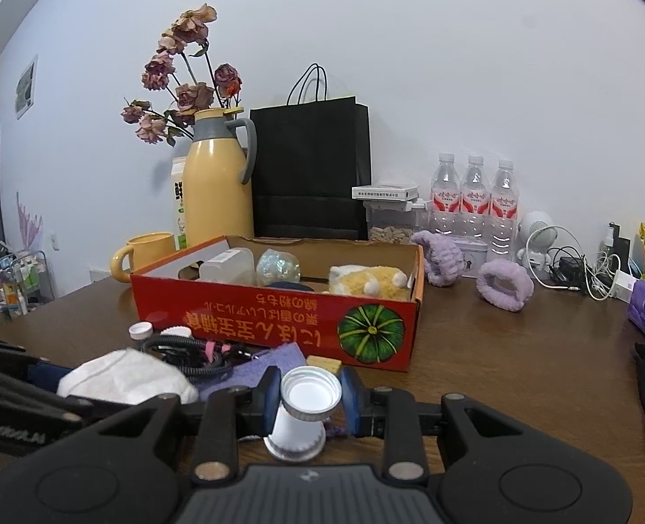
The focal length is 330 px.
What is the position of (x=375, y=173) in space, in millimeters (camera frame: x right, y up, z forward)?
(117, 199, 714)

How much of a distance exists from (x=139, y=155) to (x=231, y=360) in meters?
0.981

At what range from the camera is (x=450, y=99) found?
0.608m

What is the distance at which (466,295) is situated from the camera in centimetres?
47.2

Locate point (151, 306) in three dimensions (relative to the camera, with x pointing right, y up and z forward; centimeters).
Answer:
(-20.2, -5.0, 35.2)

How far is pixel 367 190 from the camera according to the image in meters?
0.572

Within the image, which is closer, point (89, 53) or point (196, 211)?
point (196, 211)

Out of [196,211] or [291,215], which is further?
[291,215]

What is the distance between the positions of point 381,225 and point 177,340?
0.440 m

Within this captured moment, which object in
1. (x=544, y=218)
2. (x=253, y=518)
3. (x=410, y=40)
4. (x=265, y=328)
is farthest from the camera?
(x=410, y=40)

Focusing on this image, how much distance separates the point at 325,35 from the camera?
2.155 ft

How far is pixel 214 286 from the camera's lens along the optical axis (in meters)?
0.313

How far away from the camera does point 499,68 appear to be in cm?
54.7

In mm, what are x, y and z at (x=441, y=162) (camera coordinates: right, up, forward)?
(245, 210, 630)

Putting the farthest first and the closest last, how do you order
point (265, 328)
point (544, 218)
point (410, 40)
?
1. point (410, 40)
2. point (544, 218)
3. point (265, 328)

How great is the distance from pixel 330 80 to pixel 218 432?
777mm

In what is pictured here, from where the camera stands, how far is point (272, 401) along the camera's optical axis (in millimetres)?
104

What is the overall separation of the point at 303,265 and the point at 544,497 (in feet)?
1.638

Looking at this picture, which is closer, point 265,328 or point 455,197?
point 265,328

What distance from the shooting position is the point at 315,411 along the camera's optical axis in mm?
121

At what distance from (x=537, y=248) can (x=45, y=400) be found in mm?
731

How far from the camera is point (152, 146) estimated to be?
92.8cm

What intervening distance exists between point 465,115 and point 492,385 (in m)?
0.571
